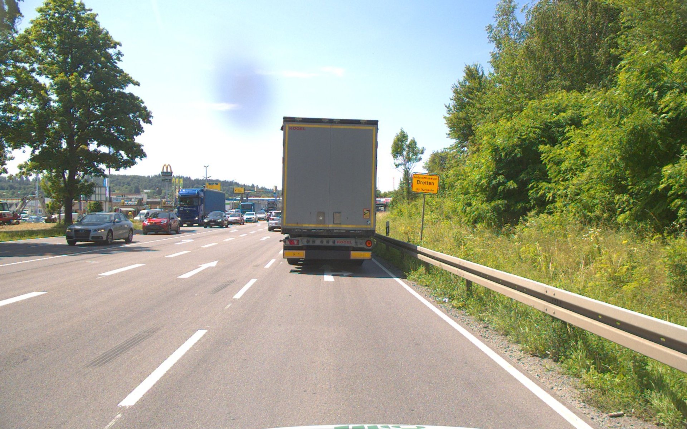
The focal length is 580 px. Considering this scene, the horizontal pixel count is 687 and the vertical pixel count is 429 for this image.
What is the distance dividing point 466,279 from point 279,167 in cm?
658

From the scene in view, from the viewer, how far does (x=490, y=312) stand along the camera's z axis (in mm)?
9018

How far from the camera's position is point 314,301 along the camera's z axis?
1030 centimetres

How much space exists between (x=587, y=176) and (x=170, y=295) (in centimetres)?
1073

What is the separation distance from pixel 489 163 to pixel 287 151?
29.6ft

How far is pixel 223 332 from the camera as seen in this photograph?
297 inches

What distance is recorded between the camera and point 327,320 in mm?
8483

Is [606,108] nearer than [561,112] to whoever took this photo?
Yes

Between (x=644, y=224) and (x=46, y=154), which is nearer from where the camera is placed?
(x=644, y=224)

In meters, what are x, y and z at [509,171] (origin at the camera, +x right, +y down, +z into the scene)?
(5.71, -1.34, 20.61)

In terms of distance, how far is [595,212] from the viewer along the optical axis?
15229 millimetres

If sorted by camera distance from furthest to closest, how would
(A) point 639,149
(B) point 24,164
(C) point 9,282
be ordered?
(B) point 24,164 > (A) point 639,149 > (C) point 9,282

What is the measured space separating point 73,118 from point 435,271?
38.6 meters

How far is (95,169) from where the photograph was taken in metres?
48.7

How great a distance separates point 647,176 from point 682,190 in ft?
5.13

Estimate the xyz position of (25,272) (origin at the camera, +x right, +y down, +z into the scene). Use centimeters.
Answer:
(-780, 143, 1392)

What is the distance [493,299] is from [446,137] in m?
52.8

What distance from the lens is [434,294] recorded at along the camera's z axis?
11657mm

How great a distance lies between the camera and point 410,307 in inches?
385

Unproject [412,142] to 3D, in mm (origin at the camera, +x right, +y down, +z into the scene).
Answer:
(6639, -6929, 60798)

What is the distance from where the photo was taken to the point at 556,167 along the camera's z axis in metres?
17.9

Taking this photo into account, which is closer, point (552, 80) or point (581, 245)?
point (581, 245)

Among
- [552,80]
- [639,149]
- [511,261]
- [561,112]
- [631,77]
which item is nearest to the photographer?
[639,149]
